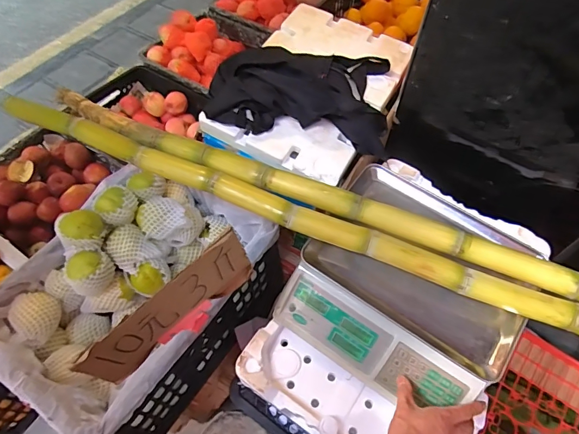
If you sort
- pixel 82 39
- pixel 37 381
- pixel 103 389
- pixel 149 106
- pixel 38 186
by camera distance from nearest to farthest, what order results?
pixel 37 381
pixel 103 389
pixel 38 186
pixel 149 106
pixel 82 39

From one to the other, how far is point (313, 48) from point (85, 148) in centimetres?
69.9

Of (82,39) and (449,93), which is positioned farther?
(82,39)

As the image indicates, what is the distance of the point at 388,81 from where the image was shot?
84.8 centimetres

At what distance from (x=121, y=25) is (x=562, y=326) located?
8.778 ft

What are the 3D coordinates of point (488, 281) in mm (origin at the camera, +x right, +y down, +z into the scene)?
(287, 93, 588)

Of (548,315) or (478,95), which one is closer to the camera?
(548,315)

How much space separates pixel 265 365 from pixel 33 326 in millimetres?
441

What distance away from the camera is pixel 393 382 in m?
0.633

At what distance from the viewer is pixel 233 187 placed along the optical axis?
0.691m

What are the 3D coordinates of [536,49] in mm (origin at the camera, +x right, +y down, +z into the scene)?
(364, -248, 602)

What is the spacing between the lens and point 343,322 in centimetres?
66.7

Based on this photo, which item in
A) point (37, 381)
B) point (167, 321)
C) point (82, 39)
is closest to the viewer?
point (167, 321)

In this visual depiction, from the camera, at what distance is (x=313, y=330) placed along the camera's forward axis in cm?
69.2

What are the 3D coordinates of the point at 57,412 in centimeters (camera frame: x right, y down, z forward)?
(-36.6, 30.9, 64.8)

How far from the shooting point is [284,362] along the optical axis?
717mm

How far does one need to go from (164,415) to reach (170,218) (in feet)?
1.330

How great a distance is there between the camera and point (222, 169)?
0.710m

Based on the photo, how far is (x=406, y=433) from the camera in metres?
0.534

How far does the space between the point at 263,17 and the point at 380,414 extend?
4.220 feet

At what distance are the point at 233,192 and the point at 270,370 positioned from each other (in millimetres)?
312

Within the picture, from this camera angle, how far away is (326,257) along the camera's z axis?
0.669 meters
